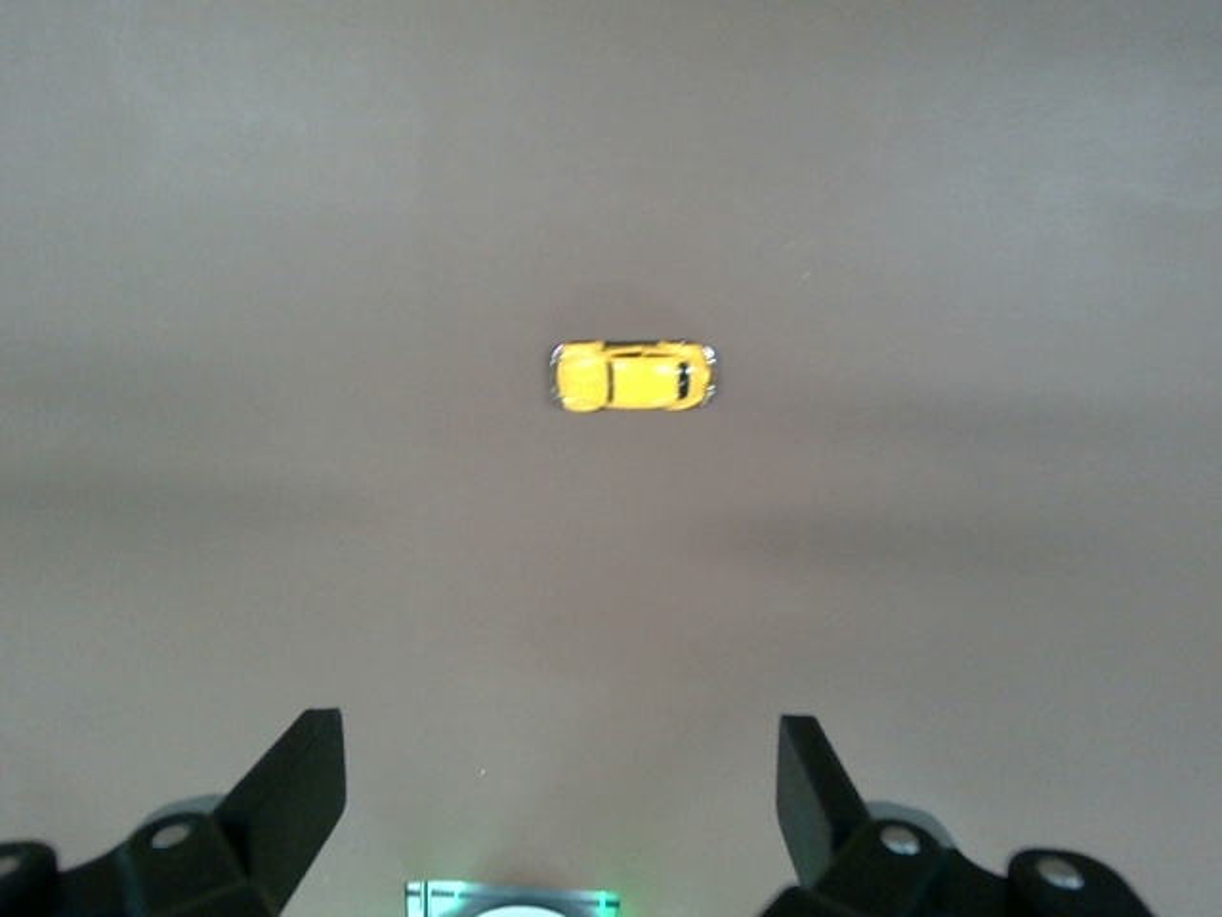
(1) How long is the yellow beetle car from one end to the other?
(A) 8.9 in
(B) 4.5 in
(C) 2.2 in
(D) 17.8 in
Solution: B
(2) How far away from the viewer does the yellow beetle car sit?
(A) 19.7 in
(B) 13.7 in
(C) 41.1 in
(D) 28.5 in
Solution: A
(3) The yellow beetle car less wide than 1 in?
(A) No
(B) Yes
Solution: A
